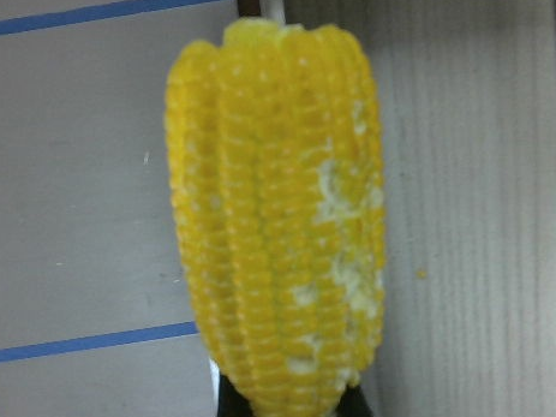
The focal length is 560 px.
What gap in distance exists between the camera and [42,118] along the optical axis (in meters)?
0.394

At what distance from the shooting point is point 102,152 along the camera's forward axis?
40.1cm

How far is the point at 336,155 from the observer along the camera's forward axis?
0.119 meters

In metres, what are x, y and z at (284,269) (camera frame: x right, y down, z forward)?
(0.001, 0.013, 0.121)

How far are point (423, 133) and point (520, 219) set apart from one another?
0.073 m

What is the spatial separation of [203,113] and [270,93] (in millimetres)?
15

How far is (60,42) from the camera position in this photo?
15.19 inches

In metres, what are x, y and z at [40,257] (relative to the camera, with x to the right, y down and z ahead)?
(-0.179, 0.037, 0.410)

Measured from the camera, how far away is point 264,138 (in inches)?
4.51

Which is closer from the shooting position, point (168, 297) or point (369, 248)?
point (369, 248)

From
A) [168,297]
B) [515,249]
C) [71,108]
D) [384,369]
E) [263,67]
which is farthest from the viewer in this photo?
[168,297]

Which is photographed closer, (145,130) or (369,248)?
(369,248)

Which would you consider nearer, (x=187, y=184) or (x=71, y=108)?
(x=187, y=184)

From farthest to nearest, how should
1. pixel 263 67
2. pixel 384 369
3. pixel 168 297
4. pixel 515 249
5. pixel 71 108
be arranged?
pixel 168 297 → pixel 71 108 → pixel 384 369 → pixel 515 249 → pixel 263 67

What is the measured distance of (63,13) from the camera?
1.256ft

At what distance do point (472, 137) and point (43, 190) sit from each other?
29.5cm

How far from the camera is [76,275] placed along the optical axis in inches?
16.32

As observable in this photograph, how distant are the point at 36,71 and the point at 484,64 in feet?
0.973

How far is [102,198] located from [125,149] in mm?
41

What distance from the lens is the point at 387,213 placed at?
33.7 cm

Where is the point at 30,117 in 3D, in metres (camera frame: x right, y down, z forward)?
(-0.179, -0.066, 0.393)

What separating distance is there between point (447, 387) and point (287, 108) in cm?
29.5

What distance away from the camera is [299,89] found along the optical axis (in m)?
0.115
